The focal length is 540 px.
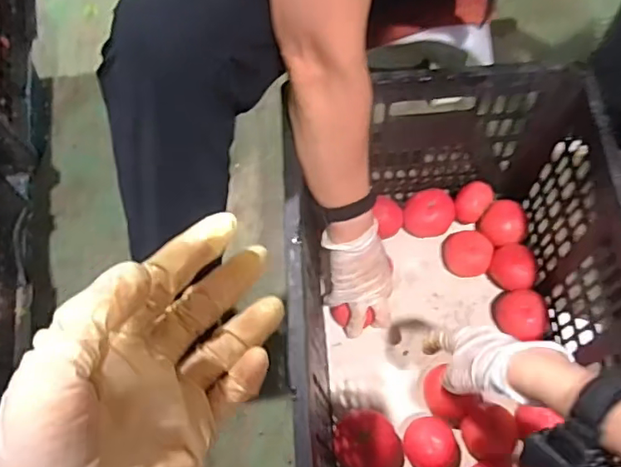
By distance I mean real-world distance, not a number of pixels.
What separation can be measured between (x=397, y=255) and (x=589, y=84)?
0.357 m

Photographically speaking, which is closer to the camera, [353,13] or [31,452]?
[31,452]

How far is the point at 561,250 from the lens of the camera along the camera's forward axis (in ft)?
2.255

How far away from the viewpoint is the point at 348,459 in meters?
0.661

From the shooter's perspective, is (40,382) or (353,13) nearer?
(40,382)

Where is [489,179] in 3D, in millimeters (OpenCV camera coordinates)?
(277, -83, 822)

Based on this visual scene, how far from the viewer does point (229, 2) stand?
1.531 feet

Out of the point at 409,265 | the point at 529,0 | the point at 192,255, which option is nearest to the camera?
the point at 192,255

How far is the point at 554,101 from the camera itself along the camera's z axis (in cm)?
65.7

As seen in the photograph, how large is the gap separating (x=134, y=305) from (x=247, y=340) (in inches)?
2.31

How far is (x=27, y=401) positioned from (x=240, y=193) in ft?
2.528

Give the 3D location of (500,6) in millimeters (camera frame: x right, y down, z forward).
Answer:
(411, -487, 1175)

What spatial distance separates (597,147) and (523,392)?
31.5 centimetres

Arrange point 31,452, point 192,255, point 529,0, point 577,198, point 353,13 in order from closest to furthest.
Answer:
point 31,452, point 192,255, point 353,13, point 577,198, point 529,0

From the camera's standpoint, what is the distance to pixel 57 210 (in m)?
1.054

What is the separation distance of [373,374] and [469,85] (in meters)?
0.403

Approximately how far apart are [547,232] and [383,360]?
29.5 cm

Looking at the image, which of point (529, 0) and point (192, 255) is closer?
point (192, 255)

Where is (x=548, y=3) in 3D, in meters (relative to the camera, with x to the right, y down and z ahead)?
(0.501, -0.480, 1.136)

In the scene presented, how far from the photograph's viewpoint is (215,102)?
499 millimetres

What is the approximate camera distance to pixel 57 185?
1.081m

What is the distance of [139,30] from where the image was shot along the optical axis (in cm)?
44.7

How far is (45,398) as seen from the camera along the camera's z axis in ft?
0.612
